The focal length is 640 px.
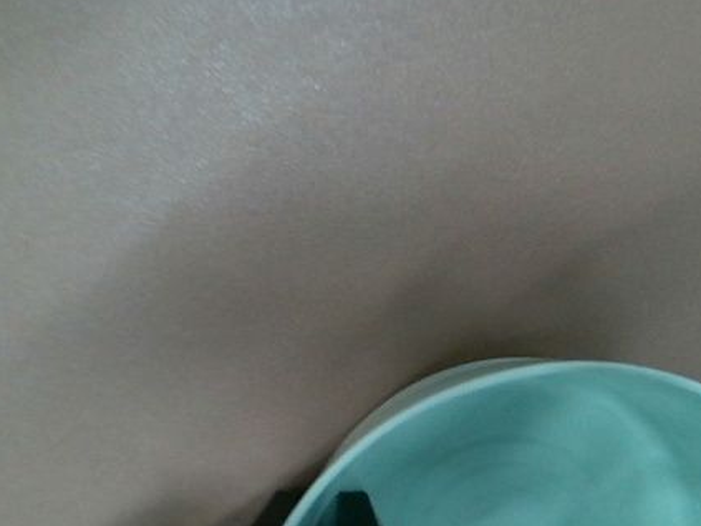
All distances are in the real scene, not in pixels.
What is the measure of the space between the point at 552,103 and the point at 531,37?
1.5cm

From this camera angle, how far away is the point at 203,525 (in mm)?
154

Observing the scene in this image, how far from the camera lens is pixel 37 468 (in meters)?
0.15

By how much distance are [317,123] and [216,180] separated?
2.6 centimetres

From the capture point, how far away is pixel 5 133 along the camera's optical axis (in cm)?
14.1

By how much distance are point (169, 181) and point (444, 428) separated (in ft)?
0.28

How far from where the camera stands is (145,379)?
0.488 ft

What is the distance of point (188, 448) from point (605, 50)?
0.13 meters

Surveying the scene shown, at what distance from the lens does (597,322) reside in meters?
0.15

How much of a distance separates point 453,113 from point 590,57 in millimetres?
33

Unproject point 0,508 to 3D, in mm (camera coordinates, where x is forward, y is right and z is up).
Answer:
(151, -83, -58)

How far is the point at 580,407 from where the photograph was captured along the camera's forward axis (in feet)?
0.49

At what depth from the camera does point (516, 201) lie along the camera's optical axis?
14.7cm

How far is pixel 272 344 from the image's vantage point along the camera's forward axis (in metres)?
0.15

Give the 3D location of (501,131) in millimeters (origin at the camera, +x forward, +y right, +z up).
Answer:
(145, 34, 29)

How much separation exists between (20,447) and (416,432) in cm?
9.3

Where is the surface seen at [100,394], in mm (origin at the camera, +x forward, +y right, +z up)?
(149, -58, -30)

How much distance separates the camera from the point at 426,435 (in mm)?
150
